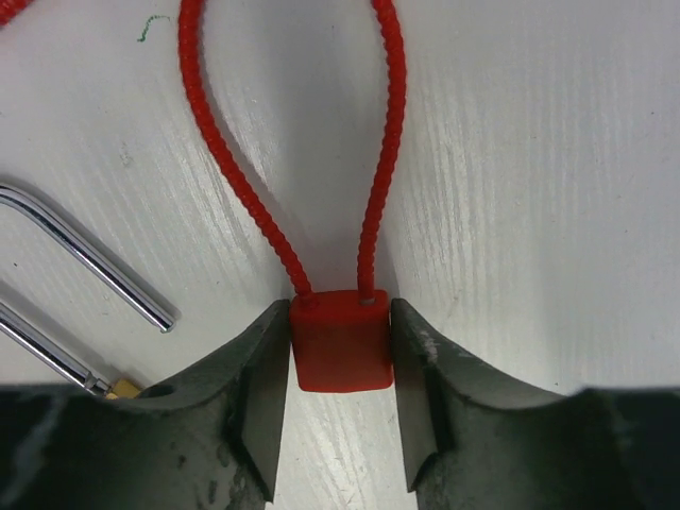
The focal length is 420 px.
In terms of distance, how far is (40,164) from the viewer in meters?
0.126

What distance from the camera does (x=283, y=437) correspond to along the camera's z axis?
0.573ft

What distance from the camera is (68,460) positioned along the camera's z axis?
0.032m

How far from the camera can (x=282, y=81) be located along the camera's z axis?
0.386 feet

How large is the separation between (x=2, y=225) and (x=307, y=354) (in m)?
0.108

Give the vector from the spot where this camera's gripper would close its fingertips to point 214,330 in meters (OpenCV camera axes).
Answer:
(-0.046, 0.009, 0.003)

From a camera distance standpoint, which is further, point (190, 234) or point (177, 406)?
point (190, 234)

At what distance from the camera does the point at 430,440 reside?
0.238ft

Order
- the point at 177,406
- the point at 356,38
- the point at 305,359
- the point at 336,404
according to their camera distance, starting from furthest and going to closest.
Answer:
the point at 336,404 → the point at 305,359 → the point at 356,38 → the point at 177,406

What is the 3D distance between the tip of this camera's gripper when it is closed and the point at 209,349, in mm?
52

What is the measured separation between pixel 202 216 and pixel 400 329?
0.073m

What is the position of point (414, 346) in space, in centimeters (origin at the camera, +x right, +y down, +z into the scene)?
(1.7, 2.2, 10.0)

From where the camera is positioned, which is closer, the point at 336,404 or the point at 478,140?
the point at 478,140

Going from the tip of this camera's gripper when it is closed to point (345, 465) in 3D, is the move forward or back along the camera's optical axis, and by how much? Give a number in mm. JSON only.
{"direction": "forward", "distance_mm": 33}

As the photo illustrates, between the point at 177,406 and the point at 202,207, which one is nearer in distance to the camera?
the point at 177,406

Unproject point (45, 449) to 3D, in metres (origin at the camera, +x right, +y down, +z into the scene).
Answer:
(-0.023, 0.015, 0.031)

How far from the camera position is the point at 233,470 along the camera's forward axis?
0.068 m

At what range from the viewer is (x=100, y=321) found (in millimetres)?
150

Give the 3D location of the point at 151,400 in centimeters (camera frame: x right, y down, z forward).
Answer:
(-3.2, 2.4, 6.7)

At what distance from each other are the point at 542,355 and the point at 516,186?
70 mm

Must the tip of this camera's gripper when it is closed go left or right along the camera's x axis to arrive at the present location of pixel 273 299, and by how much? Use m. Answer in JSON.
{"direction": "left", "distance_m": 0.023}

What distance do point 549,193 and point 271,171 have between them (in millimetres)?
89

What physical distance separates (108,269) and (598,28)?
166 millimetres

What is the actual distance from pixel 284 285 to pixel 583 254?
10.4 cm

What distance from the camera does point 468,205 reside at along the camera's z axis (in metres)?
0.134

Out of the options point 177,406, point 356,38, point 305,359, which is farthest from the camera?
point 305,359

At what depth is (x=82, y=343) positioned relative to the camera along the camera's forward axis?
0.503ft
